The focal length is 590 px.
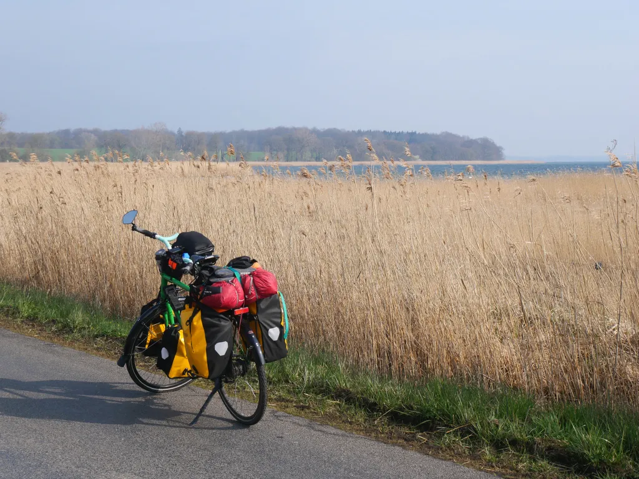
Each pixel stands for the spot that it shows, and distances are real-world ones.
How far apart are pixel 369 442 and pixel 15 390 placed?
3124 millimetres

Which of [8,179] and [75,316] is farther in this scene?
[8,179]

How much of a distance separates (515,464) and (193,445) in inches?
84.1

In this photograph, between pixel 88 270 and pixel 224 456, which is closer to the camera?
pixel 224 456

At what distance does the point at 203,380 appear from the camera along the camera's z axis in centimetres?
538

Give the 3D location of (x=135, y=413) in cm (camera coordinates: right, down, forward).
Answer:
(-145, 137, 461)

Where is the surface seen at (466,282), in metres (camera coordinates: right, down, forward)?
(1.38, 0.41, 5.49)

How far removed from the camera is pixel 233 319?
4391mm

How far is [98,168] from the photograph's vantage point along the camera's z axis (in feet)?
34.4

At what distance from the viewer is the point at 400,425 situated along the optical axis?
4.38 meters

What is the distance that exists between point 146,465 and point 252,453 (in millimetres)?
675

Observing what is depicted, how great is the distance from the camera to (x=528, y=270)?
5414 mm

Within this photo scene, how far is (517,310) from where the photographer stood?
5277 mm

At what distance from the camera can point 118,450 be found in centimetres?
391

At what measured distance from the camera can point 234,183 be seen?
9453 mm

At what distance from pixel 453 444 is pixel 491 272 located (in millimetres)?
2058

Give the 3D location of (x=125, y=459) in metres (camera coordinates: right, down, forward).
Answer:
(-1.25, 1.42, 3.78)

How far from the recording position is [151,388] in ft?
16.5

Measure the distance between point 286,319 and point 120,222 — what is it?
4696mm

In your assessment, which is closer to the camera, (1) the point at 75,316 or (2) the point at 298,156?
(1) the point at 75,316

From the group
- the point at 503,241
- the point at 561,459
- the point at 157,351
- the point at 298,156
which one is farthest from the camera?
the point at 298,156

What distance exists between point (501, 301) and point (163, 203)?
548cm

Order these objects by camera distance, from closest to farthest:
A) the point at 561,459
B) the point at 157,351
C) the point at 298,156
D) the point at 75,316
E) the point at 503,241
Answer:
the point at 561,459 → the point at 157,351 → the point at 503,241 → the point at 75,316 → the point at 298,156
